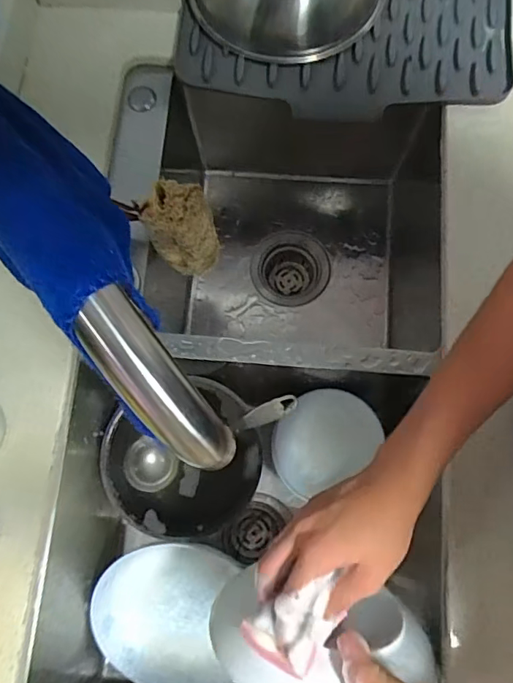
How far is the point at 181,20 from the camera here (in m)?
0.578

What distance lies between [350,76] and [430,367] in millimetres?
318

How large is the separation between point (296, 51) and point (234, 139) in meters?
0.177

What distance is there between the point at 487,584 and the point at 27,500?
40.6cm

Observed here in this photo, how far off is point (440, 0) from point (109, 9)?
1.188 feet

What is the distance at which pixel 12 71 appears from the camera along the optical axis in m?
0.562

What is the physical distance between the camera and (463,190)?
546 millimetres

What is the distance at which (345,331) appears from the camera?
0.718 m

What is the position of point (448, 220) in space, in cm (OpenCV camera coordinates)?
(19.4, -12.2, 53.8)

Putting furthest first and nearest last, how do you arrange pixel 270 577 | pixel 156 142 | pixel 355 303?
pixel 355 303 > pixel 156 142 > pixel 270 577

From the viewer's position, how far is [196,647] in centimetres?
62.6

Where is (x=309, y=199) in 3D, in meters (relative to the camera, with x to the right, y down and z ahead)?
(0.076, -0.203, 0.761)

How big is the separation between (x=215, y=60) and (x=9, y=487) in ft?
1.548

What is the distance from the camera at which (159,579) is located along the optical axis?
598mm

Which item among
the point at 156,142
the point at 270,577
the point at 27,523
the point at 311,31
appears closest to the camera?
the point at 270,577

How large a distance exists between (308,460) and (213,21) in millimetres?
498

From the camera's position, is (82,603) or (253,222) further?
(253,222)

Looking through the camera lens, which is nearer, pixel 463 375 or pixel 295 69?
pixel 463 375

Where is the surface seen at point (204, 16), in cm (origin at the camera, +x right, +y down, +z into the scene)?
(-5.5, -35.0, 57.1)

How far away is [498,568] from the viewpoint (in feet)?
1.473

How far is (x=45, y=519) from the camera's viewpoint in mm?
480

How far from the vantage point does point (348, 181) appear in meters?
0.754
